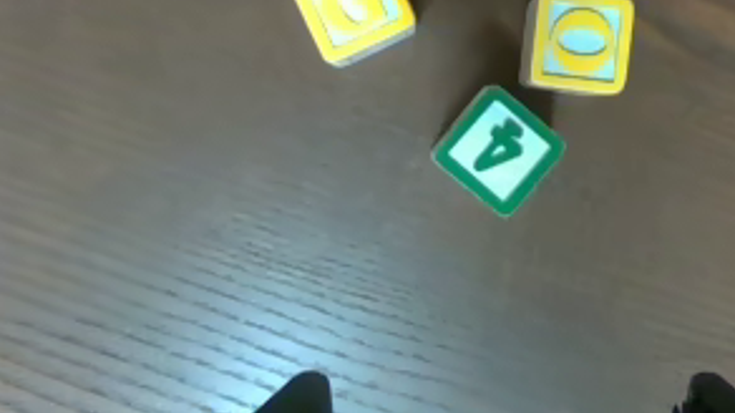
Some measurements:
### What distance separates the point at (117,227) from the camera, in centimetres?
28.5

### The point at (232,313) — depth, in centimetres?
28.6

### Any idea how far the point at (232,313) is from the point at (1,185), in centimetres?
8.5

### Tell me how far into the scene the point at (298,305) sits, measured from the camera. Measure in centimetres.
28.5

